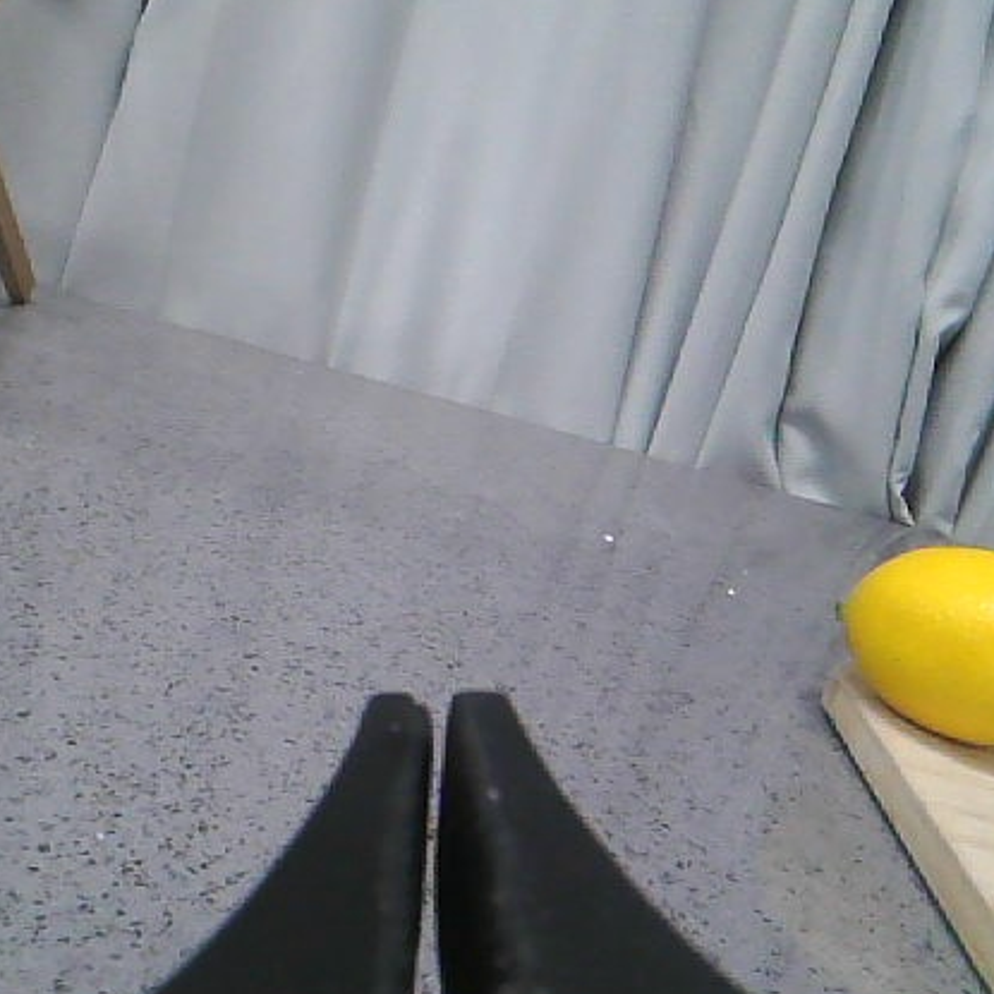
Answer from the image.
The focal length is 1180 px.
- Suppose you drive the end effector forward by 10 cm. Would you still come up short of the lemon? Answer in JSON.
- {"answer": true}
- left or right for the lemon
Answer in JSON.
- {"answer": "right"}
